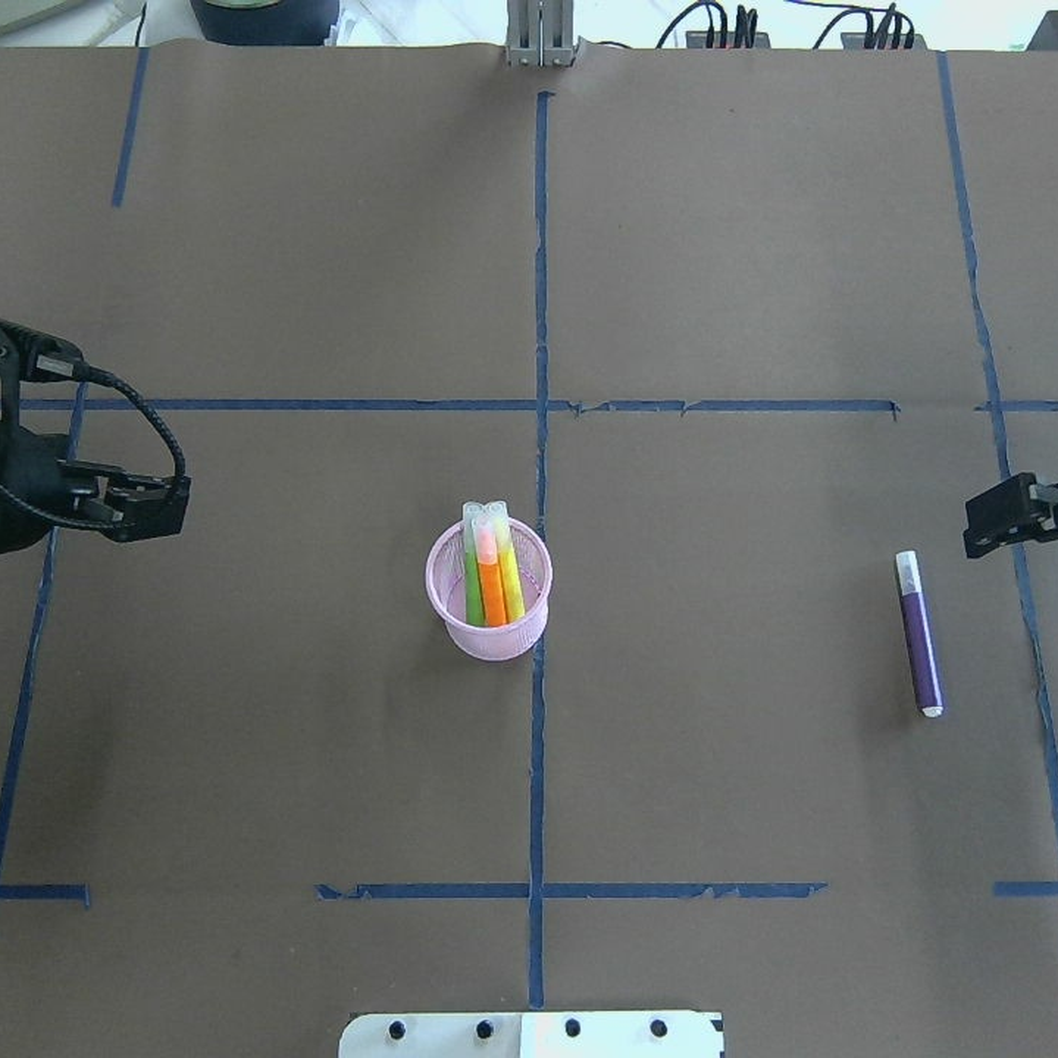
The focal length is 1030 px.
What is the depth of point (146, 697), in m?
0.804
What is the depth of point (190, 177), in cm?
97.8
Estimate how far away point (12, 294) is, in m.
0.933
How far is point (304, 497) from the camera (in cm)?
86.6
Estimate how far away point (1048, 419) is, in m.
0.896
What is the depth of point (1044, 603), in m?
0.836
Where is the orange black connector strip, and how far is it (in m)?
(710, 38), 1.133 m
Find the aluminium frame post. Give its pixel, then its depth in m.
(537, 33), 0.992 m
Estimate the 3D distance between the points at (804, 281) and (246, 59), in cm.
59.9
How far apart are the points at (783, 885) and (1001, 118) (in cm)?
76.6
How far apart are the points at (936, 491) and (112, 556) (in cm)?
69.1
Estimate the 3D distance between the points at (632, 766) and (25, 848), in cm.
45.7
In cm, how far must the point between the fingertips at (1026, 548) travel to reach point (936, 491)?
13.7
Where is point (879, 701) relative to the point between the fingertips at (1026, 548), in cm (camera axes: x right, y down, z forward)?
-8.5, 12.2, 6.9
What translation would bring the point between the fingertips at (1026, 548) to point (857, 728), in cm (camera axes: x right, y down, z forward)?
-10.6, 14.1, 5.6
